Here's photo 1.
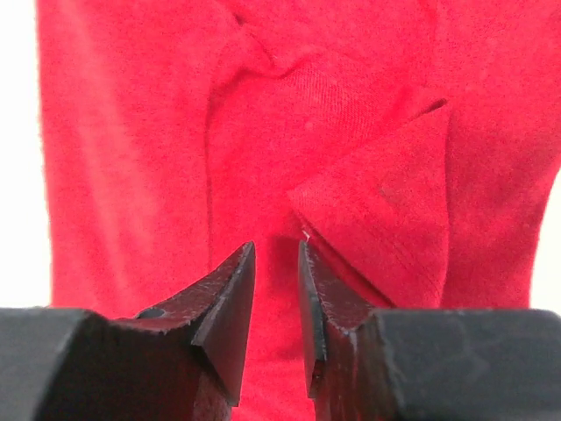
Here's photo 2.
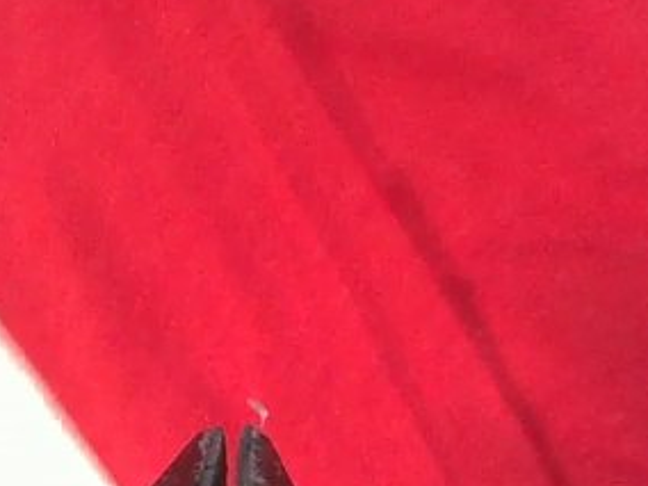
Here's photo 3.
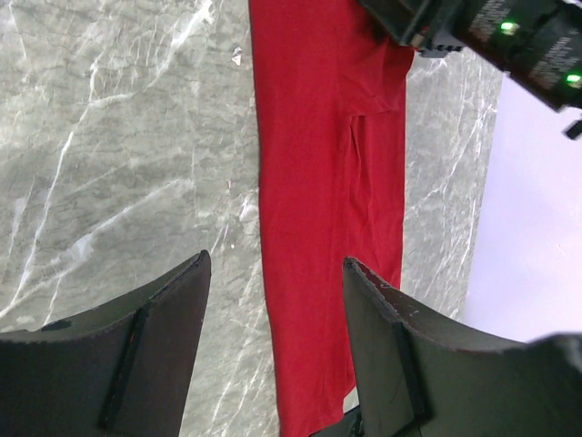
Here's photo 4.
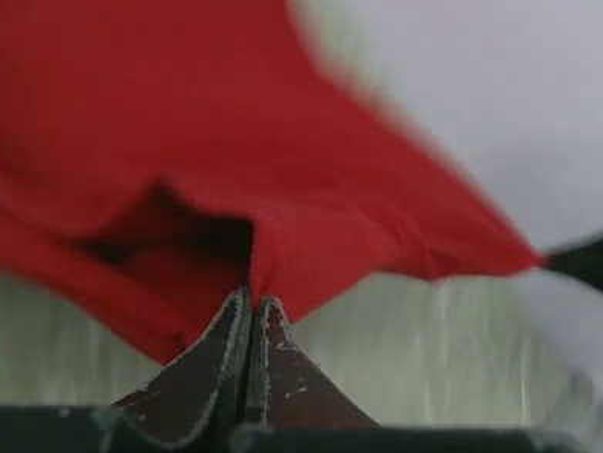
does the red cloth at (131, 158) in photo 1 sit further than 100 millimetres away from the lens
yes

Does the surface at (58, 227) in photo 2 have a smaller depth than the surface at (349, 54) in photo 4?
yes

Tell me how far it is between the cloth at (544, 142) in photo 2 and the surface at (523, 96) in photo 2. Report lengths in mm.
11 millimetres

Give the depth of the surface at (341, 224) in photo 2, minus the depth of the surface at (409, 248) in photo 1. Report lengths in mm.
71 millimetres

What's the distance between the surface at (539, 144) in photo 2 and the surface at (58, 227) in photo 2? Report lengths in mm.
126 millimetres

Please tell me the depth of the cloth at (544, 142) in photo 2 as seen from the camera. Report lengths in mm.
211 millimetres

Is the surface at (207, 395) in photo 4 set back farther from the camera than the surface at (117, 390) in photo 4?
no

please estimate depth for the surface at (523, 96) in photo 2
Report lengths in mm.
211 millimetres

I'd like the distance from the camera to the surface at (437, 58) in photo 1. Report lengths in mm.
150 millimetres

